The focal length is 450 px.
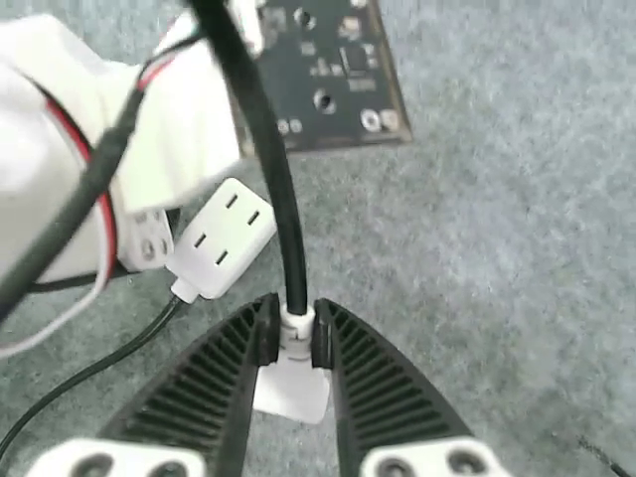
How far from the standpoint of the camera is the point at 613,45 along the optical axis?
236mm

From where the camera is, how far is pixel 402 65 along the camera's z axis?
0.228m

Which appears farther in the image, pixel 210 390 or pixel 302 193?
pixel 302 193

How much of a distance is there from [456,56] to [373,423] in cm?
20.2

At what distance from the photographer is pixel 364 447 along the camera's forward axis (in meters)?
0.081

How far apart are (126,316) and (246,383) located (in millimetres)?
134

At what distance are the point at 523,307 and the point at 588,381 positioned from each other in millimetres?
45

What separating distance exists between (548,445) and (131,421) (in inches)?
7.95

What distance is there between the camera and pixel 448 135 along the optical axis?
22.6 cm

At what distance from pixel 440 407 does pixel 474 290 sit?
141 mm

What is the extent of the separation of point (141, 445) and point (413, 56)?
0.213m

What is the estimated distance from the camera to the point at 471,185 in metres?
0.224

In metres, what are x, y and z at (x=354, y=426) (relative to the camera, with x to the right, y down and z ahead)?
(0.008, 0.036, 0.086)

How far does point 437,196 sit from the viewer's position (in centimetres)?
22.3

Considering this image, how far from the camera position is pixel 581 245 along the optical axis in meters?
0.222

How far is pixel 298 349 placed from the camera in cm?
13.3

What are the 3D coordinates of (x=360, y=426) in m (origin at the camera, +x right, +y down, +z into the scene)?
(0.009, 0.036, 0.086)

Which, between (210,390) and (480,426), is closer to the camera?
(210,390)

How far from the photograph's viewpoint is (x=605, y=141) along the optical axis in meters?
0.229

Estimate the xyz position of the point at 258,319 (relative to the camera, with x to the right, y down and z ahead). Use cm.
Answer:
(-1.4, 2.2, 11.9)
